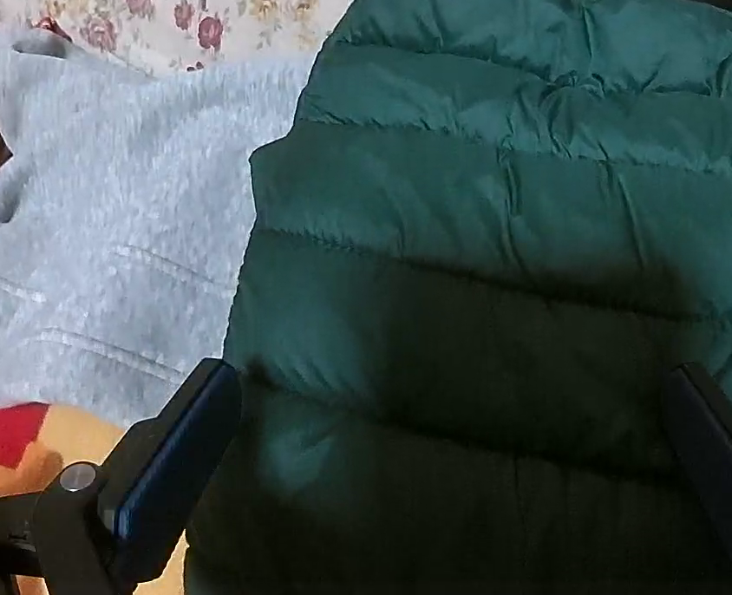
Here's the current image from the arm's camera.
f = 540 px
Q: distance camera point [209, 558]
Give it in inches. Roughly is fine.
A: 4
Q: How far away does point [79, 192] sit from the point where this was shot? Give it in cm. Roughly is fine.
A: 27
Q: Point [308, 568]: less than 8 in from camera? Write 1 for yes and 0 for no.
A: 1
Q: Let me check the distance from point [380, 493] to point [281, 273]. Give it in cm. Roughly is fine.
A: 6
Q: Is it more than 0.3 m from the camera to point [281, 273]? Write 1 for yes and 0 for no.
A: 0
